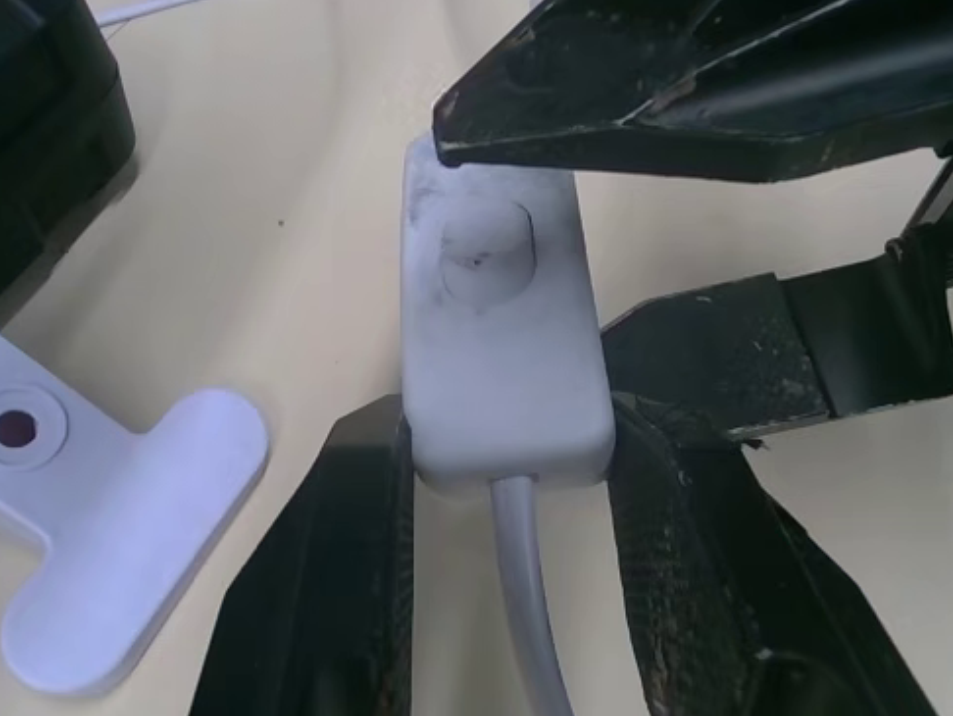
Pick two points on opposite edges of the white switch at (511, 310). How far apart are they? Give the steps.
Actual size ~ 2.3 cm
Endpoints: (402, 310), (595, 310)
Size in the image = 595 - 402 = 193 px
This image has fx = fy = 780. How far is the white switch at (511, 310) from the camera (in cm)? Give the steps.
Distance = focal length * actual size / size in the image = 780 * 2.3 / 193 = 9.3 cm
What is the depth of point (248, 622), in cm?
6.2
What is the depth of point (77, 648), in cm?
15.7
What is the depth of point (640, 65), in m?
0.07
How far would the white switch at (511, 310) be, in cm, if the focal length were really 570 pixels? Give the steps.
Distance = focal length * actual size / size in the image = 570 * 2.3 / 193 = 6.8 cm
